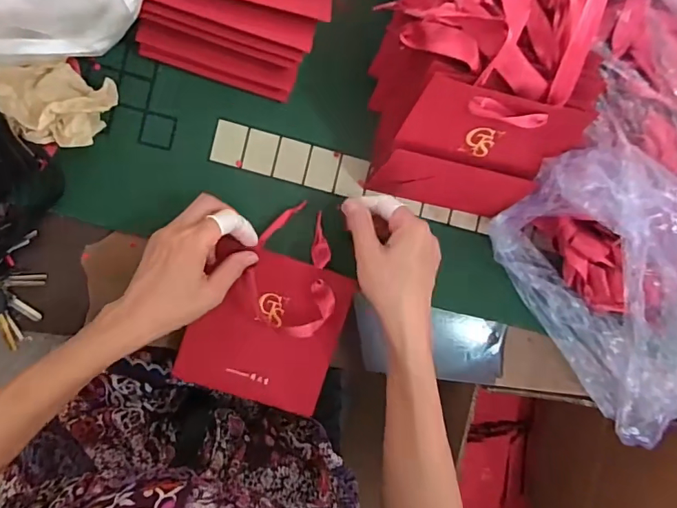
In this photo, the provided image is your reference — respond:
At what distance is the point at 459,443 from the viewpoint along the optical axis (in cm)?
61.0

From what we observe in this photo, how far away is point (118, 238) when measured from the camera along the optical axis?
0.43 m

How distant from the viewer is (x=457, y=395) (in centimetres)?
59.5

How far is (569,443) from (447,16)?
81.7 centimetres

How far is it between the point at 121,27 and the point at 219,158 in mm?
139

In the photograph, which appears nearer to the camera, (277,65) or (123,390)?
(277,65)

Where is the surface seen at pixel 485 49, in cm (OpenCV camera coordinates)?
(10.4, -14.9, 38.1)

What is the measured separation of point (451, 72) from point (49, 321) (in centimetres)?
40.0

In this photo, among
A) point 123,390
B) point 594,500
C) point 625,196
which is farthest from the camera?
point 594,500

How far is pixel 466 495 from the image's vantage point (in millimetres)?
849

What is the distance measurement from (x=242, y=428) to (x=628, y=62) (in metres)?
0.51

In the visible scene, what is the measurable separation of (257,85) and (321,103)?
0.07 m

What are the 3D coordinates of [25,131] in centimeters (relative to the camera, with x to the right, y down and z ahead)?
(-25.8, -10.1, 36.6)

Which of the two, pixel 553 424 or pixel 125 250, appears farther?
pixel 553 424

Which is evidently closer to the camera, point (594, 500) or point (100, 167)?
point (100, 167)

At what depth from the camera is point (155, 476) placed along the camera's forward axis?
0.35 meters

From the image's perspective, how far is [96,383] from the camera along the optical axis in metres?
0.51

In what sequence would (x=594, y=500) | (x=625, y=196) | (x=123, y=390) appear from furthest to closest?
(x=594, y=500) → (x=123, y=390) → (x=625, y=196)

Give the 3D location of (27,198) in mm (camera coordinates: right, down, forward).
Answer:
(-269, -48, 382)

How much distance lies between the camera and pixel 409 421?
1.346ft

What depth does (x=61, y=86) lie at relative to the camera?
0.38 metres

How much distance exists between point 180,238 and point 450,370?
1.053 feet

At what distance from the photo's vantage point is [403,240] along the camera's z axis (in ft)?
1.34
